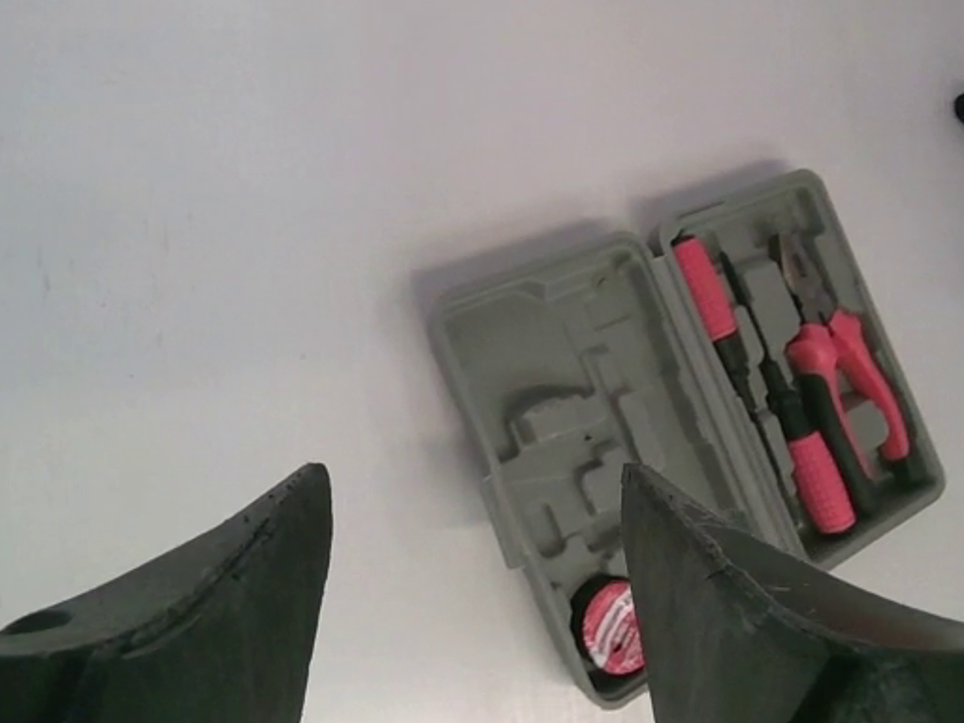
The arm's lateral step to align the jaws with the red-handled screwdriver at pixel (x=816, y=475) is 6.9 in right.
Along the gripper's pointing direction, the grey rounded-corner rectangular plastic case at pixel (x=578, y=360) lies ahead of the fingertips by 6.5 in.
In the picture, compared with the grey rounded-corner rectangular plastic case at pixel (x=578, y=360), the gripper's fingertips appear lower.
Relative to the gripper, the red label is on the right.
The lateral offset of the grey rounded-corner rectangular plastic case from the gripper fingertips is 2.0 in right.
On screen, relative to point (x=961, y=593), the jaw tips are higher.
